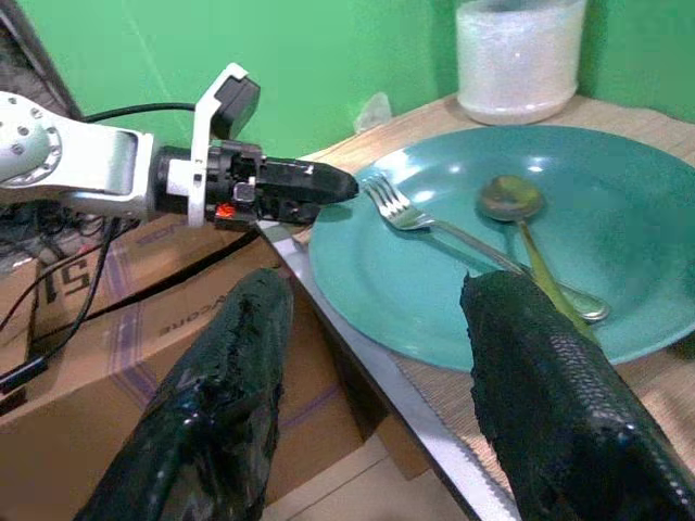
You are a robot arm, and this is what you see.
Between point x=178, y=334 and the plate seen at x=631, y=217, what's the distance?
I'd say 20.0 inches.

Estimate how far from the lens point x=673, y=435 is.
Approximately 7.3 inches.

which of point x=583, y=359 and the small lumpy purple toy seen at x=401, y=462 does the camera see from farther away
I can't spot any small lumpy purple toy.

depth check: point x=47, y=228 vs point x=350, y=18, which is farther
Point x=47, y=228 is further away.

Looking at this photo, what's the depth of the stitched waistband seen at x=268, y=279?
I can't tell, because I don't see any stitched waistband.

